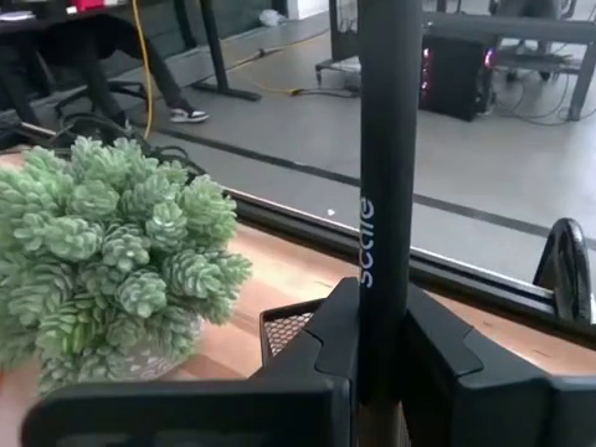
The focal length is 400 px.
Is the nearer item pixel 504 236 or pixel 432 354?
pixel 432 354

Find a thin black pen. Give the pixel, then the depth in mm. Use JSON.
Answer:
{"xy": [385, 148], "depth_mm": 70}

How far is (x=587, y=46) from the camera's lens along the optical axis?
2.197m

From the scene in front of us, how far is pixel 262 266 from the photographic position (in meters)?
0.351

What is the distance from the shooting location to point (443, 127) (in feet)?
7.948

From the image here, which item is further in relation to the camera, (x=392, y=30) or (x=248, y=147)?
(x=248, y=147)

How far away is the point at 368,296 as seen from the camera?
8.0cm

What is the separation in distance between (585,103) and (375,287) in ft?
10.317

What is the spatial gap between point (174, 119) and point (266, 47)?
68.68 inches

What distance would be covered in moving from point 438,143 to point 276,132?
39.77 inches

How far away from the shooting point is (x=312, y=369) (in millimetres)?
60

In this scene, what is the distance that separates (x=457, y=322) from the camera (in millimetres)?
74

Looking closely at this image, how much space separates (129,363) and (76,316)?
0.042 metres

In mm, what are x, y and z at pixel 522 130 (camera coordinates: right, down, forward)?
(1344, -556, 2275)

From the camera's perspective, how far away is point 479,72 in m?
2.341

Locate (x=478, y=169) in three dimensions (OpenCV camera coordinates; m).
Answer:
(0.936, -0.280, 1.993)

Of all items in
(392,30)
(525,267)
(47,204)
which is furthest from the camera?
(525,267)

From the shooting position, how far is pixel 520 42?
96.38 inches
